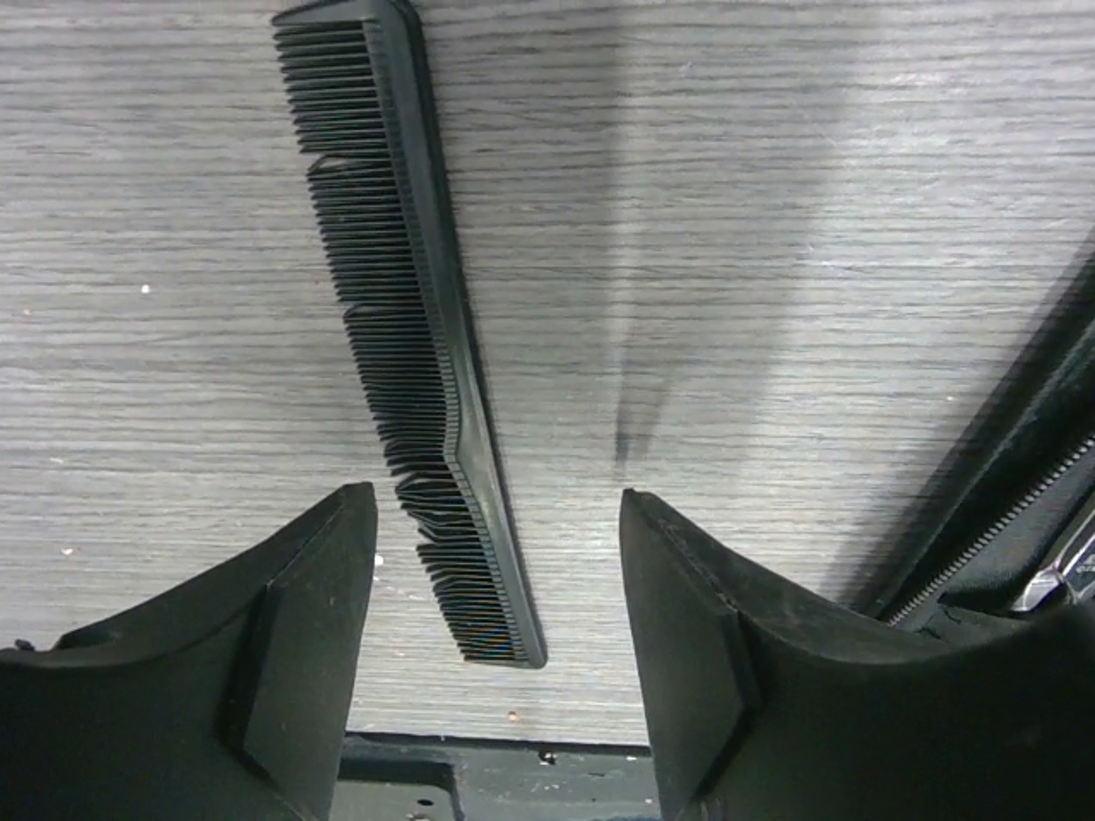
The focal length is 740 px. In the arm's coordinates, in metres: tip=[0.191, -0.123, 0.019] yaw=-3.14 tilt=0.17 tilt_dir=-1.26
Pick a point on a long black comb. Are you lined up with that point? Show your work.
Long black comb: at (349, 41)
Spot straight below the gripper: (495, 468)
Error right in the image ~ -0.020 m
Error up in the image ~ 0.084 m
Image right, in the arm's axes = (cos(yaw), sin(yaw)) = (cos(-3.14), sin(-3.14)) = (-1.000, -0.002)
Image up, in the arm's axes = (-sin(yaw), cos(yaw)) = (0.002, -1.000)
Move = error right * image right + error up * image up = -0.020 * (-1.000, -0.002) + 0.084 * (0.002, -1.000) = (0.020, -0.084) m
Target = tip + move = (0.191, -0.123) + (0.020, -0.084) = (0.211, -0.207) m
Distance to move = sqrt(0.020**2 + (-0.084)**2) = 0.086 m
Lined up (within 0.02 m)? 0.086 >= 0.02, so no
